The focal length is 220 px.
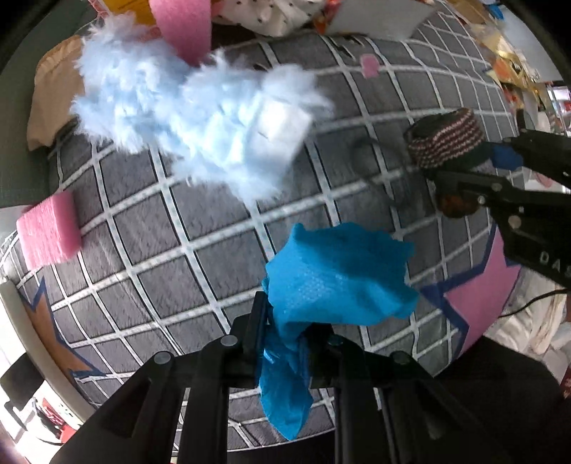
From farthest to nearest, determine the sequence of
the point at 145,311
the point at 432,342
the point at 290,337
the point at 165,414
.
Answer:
the point at 432,342
the point at 145,311
the point at 290,337
the point at 165,414

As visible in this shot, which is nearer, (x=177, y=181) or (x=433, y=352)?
(x=177, y=181)

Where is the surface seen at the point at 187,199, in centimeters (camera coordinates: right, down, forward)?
(-4.6, -2.2, 10.0)

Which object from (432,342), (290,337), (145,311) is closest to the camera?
(290,337)

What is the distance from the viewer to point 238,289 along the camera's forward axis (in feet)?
0.369

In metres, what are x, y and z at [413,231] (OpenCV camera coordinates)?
(0.084, -0.008, 0.121)

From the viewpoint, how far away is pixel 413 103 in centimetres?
10.4

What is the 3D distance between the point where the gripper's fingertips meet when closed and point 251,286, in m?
0.026

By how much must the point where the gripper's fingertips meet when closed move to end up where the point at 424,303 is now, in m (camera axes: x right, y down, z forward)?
(0.105, 0.010, 0.002)

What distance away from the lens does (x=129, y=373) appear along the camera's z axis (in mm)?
114

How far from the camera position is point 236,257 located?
0.358 feet

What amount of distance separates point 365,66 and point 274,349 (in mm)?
172

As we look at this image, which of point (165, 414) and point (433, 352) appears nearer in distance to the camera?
point (165, 414)

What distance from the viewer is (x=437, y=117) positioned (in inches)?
3.20

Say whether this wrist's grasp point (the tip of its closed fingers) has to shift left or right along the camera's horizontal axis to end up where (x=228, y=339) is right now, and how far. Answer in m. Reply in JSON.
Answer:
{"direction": "left", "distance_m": 0.021}

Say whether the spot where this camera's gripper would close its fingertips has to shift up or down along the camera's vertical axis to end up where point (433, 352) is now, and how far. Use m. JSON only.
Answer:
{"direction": "down", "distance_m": 0.064}

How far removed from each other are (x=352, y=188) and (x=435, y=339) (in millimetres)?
151

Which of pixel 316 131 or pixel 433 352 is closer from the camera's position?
pixel 316 131

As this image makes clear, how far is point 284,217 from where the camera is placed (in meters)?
0.109

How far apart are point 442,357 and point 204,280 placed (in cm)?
22.4

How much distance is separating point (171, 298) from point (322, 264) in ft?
0.292

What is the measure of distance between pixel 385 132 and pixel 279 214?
0.080 meters

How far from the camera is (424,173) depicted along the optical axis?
0.111 m

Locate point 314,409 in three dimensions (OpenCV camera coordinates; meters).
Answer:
(0.026, 0.131, 0.136)

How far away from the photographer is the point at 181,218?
0.101 metres

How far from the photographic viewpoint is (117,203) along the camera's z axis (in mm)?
94

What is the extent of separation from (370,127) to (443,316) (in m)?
0.155
